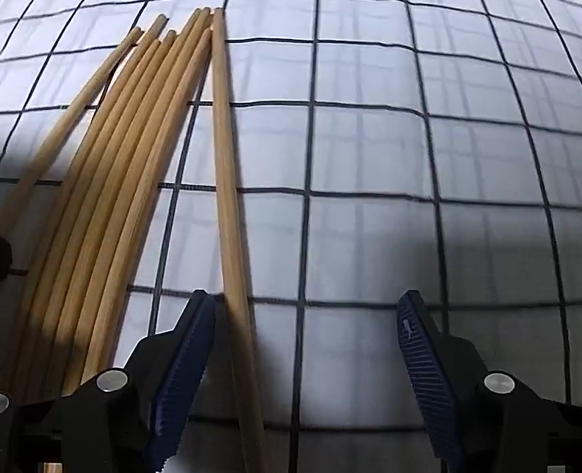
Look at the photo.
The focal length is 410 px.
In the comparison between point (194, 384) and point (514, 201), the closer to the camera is point (194, 384).
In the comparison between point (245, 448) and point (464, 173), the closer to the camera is point (245, 448).
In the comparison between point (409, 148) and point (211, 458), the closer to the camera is point (211, 458).
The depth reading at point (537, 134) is 5.9 inches.
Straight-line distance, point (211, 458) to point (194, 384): 1.3 inches.
